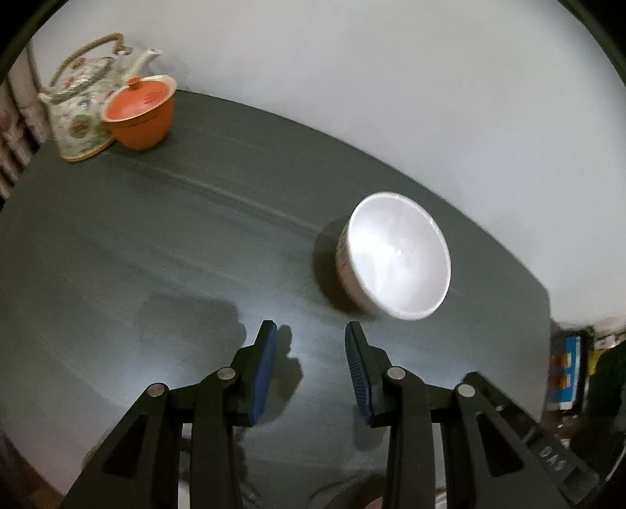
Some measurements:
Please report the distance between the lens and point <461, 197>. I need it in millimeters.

313 mm

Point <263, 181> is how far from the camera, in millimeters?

233 mm

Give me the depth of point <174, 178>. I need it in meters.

0.200 m

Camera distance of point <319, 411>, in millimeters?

181 mm

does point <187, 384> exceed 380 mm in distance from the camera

no

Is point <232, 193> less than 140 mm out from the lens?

no

